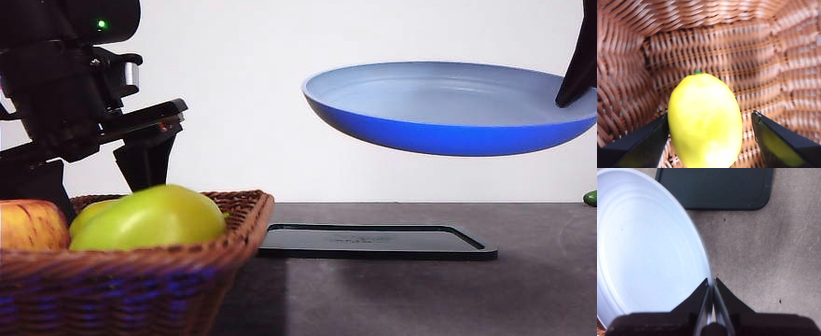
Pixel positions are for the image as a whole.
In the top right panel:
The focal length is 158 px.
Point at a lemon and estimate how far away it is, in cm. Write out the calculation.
Pixel: (705, 120)
Edge pixels: (668, 118), (741, 118)
Apparent size = 741 - 668 = 73 px
Real size ≈ 5.3 cm
Depth = focal length * real size / apparent size = 158 * 5.3 / 73 = 11.5 cm
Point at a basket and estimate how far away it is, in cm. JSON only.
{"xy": [712, 42], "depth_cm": 16.3}
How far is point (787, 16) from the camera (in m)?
0.162
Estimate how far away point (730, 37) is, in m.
0.167
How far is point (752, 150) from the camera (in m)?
0.180
